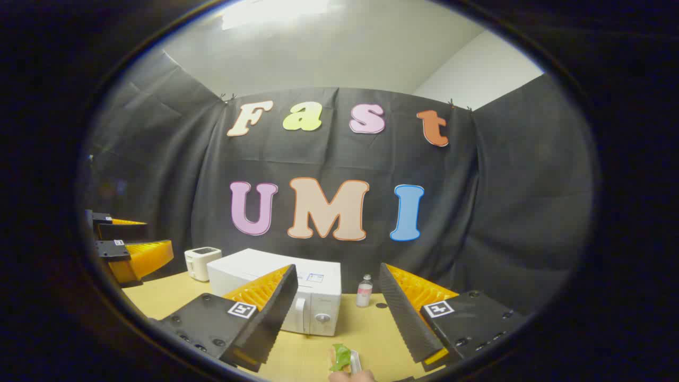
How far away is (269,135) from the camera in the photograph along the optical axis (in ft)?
2.82

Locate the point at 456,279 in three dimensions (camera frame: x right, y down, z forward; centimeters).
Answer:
(68.6, 56.8, 70.2)

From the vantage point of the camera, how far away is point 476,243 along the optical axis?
665 mm

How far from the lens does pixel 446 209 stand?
779 millimetres

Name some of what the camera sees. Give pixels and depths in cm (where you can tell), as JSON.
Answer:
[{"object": "small white appliance", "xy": [200, 262]}, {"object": "food", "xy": [341, 358]}, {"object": "microwave", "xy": [318, 297], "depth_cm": 37.3}, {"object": "small bottle", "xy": [364, 291], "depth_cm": 61.8}]

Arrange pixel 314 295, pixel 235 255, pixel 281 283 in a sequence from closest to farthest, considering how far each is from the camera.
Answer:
1. pixel 281 283
2. pixel 314 295
3. pixel 235 255

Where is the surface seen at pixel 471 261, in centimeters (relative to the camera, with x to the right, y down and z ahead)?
(72.1, 41.7, 65.2)

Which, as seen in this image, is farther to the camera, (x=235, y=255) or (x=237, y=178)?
(x=237, y=178)

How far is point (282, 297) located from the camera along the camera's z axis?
98mm

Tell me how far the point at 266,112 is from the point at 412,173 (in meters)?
0.98

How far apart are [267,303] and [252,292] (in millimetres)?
18

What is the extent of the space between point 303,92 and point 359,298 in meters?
1.38

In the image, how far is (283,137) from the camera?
85.6cm

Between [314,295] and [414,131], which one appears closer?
[314,295]

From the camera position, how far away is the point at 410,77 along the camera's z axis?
1577mm

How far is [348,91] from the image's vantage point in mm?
921

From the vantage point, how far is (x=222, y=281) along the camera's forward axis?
1.224ft

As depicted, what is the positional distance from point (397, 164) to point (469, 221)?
0.57m
